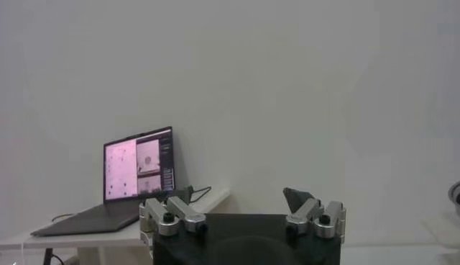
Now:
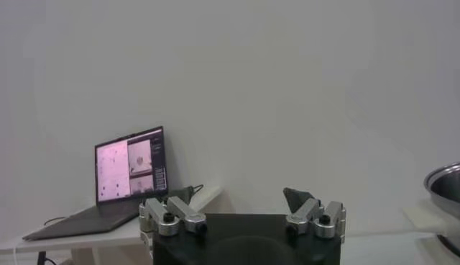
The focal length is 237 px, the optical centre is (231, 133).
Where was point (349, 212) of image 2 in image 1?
[361, 219]
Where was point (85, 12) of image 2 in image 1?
[98, 11]
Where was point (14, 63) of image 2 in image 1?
[29, 61]
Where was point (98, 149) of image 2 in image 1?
[107, 147]
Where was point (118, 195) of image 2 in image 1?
[125, 194]
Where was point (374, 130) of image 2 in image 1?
[390, 136]
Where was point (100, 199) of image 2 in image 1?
[107, 198]
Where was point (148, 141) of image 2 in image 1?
[157, 141]
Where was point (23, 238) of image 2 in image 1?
[31, 234]
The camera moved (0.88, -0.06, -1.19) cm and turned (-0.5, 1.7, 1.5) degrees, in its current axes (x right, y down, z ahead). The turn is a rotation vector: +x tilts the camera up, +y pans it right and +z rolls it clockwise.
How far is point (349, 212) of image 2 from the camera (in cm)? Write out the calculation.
Match in image 1: (361, 219)
Lens distortion: small
With the camera's turn undone = (361, 219) rotated by (0.5, -1.7, -1.5) degrees = (354, 212)
Shift in x = 354 - 349 = 5 px, too small to triangulate
Depth by eye ≈ 67.7 cm
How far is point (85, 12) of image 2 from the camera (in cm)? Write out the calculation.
Match in image 1: (98, 11)
Lens distortion: small
With the camera's turn undone = (98, 11) rotated by (0.5, -1.7, -1.5) degrees = (85, 10)
Shift in y = 10 - 12 = -2 px, too small to triangulate
Depth by eye ≈ 101.6 cm
